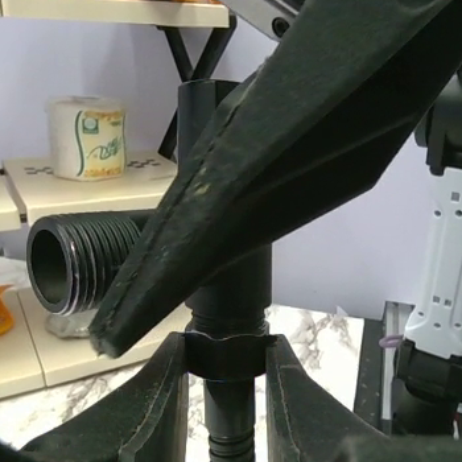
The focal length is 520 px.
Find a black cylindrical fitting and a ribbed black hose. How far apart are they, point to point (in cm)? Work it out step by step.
Black cylindrical fitting: at (77, 250), depth ≈ 12.0 cm
Ribbed black hose: at (231, 454), depth ≈ 14.8 cm
Offset across the image ≈ 6.7 cm
Depth offset = 14.8 - 12.0 = 2.8 cm
Distance = √(offset across the image² + depth offset²) = √(6.7² + 2.8²) = 7.3 cm
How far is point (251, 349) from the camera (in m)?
0.138
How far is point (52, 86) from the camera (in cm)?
85.0
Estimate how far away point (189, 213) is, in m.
0.082
